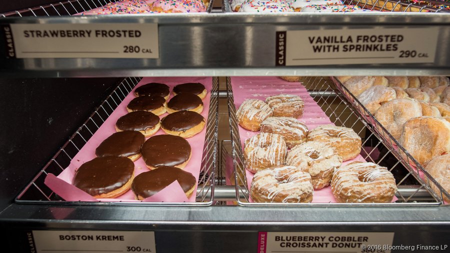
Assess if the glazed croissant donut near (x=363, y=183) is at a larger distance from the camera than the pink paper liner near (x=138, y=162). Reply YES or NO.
NO
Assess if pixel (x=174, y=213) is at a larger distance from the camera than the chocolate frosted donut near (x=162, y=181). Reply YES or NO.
NO
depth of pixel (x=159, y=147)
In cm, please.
That's 77.8 cm.
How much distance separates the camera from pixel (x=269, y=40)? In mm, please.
Maybe 446 mm.
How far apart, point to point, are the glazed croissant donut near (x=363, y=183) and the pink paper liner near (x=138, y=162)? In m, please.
Approximately 0.364 m.
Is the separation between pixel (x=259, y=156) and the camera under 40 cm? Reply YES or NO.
NO
